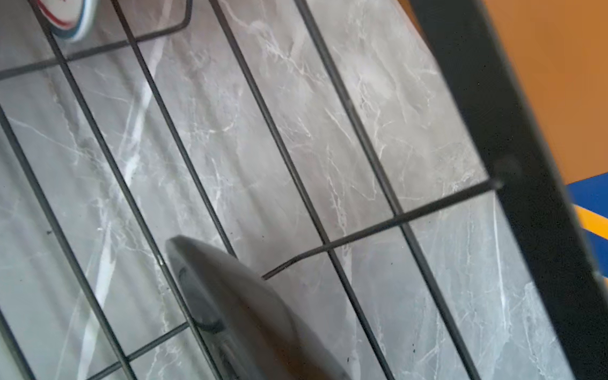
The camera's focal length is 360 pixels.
Measured from the camera, the spot at x=585, y=151 is 9 in away.
Measured from the camera, the spot at x=7, y=27 is 8 in away.
Measured from the camera, the spot at x=200, y=225 is 8 in away.
Measured from the camera, the spot at x=484, y=346 is 9 in away.
Measured from the camera, the spot at x=392, y=17 is 10 in away.
Measured from the camera, the spot at x=562, y=115 is 9 in away.
The straight-line distance between the spot at x=7, y=27 and the spot at x=392, y=17 is 8 in.
